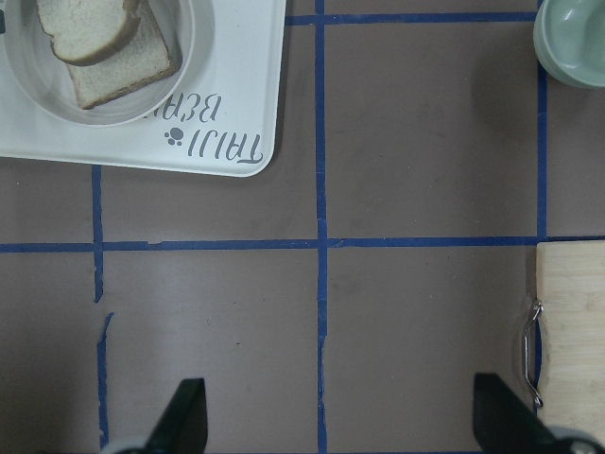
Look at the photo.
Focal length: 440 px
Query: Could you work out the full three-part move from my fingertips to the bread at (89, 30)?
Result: It's 0.221 meters to the left, 0.217 meters up and 0.289 meters forward.
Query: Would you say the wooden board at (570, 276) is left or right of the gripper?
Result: Right, judging by the image.
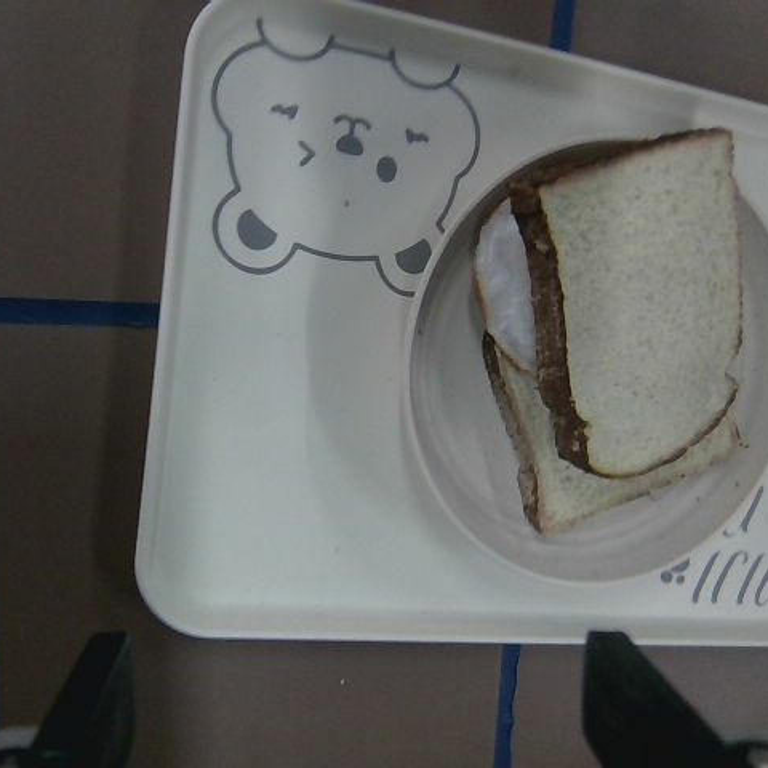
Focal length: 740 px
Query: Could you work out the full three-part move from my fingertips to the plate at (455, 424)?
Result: It's 0.060 meters to the right, 0.020 meters up and 0.184 meters forward.
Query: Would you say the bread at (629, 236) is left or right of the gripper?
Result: Right, judging by the image.
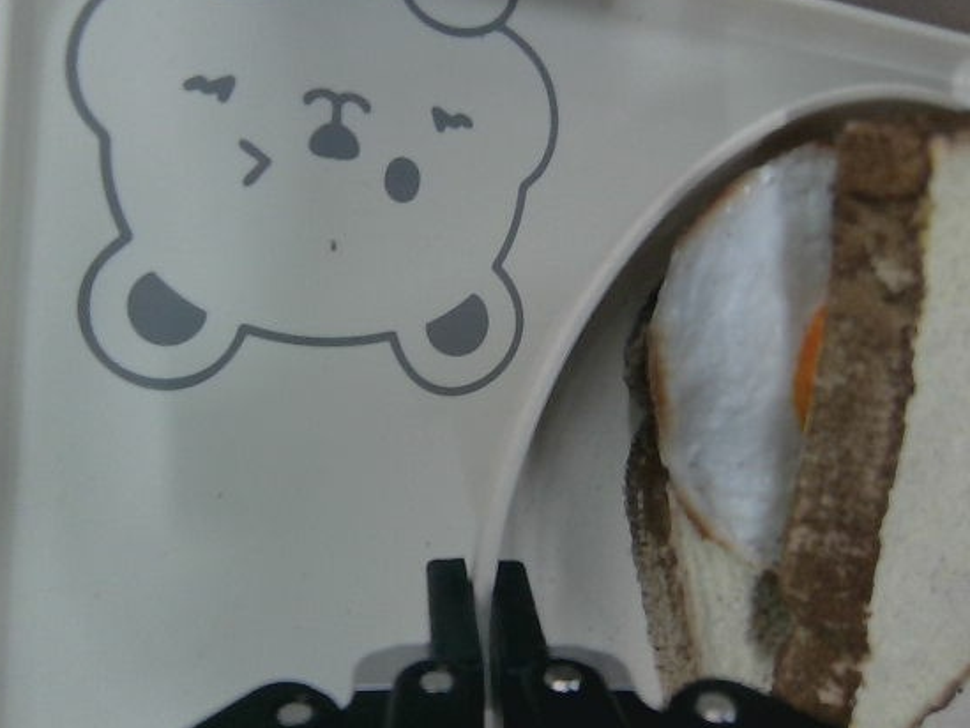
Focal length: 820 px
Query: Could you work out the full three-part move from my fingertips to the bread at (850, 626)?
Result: It's 0.083 meters to the right, 0.010 meters down and 0.015 meters forward.
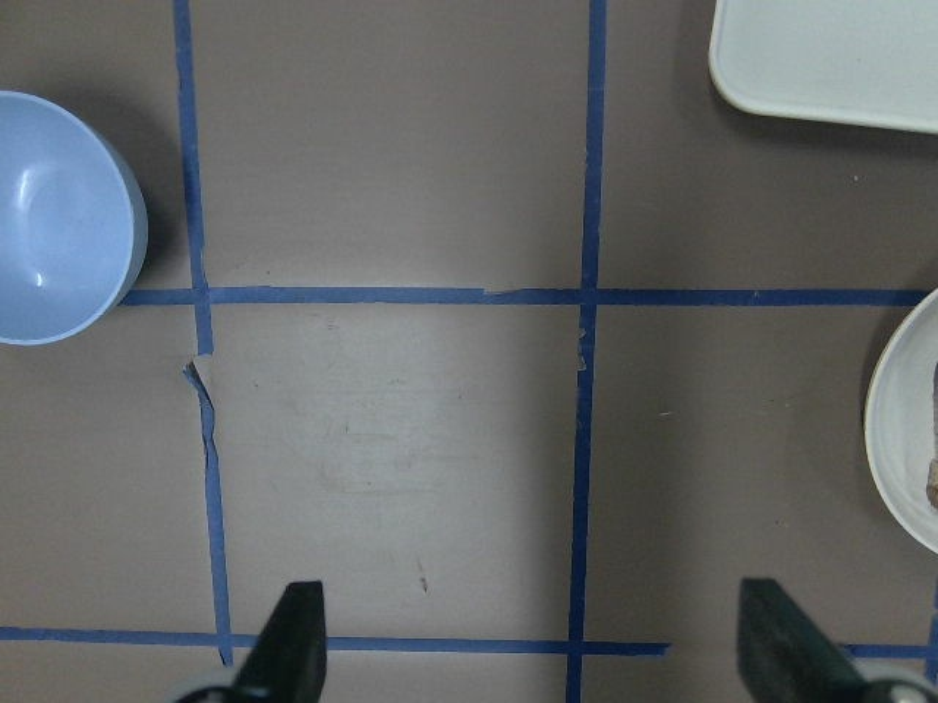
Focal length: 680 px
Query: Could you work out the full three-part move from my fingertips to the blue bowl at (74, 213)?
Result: It's 0.257 meters to the left, 0.114 meters up and 0.265 meters forward.
